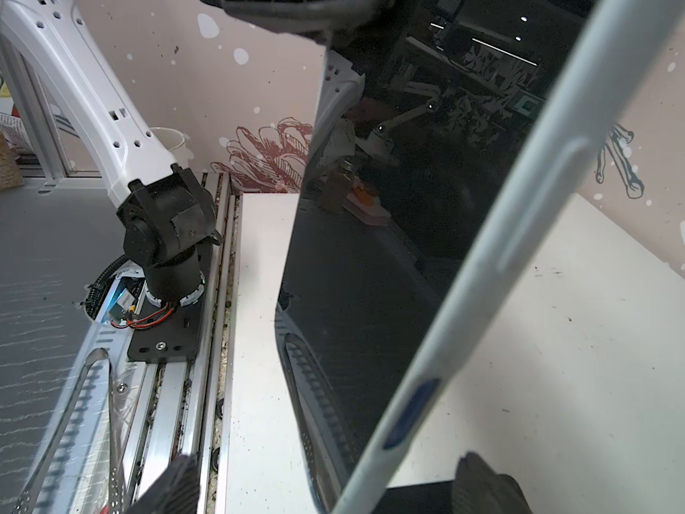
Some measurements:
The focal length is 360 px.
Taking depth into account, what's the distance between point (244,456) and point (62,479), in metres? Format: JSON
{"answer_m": 0.148}
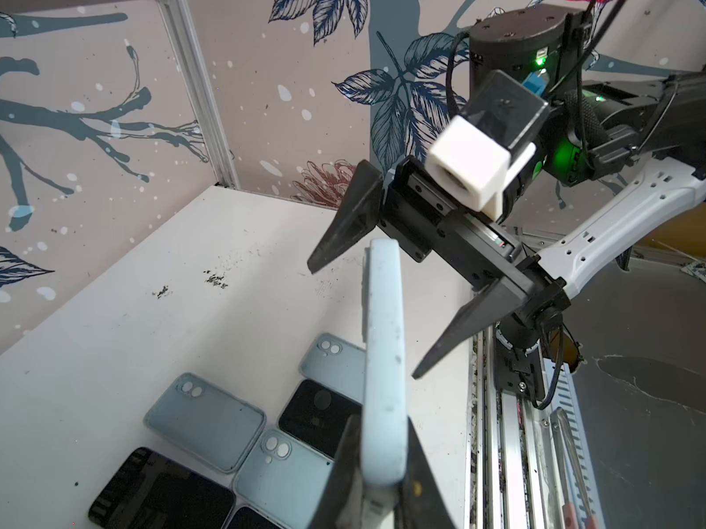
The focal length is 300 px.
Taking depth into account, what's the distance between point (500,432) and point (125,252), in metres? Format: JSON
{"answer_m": 0.781}
